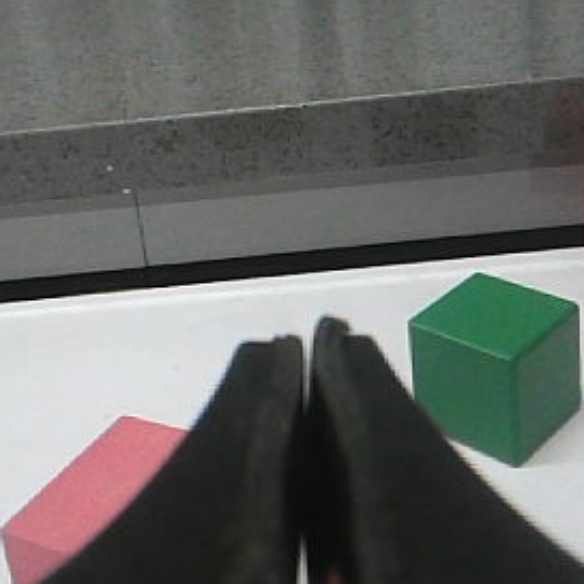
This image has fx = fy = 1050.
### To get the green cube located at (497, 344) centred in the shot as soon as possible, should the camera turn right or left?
right

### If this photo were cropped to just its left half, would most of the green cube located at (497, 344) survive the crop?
no

